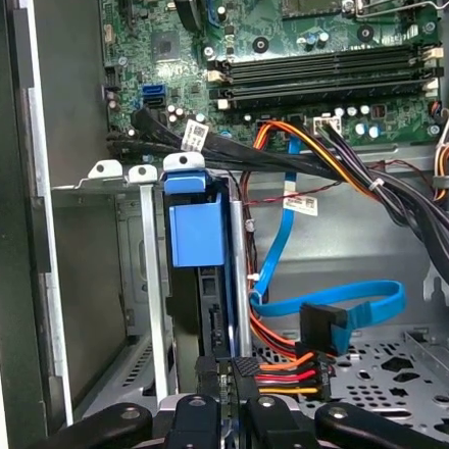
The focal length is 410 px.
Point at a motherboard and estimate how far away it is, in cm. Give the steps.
Pixel: (225, 49)
Endpoints: (104, 58), (440, 58)
Size in the image = 440 - 104 = 336 px
Real size ≈ 24.0 cm
Distance from the camera = focal length · real size / size in the image = 410 · 24.0 / 336 = 29.3 cm
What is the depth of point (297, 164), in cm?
24.9
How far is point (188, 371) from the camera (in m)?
0.18
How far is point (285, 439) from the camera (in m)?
0.09
